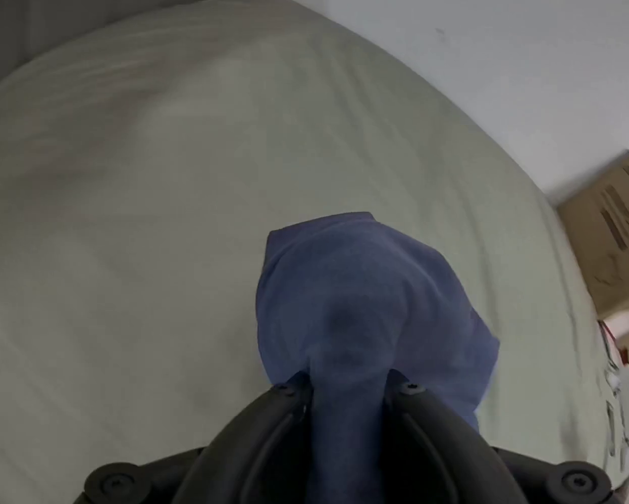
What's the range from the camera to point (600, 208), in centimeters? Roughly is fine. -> 79 cm.
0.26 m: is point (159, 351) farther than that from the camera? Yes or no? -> No.
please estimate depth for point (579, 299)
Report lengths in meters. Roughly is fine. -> 0.60 m.
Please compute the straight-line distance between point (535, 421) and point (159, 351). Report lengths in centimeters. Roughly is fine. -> 43 cm.
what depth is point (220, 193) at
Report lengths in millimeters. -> 230 mm.
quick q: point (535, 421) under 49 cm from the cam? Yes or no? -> Yes.
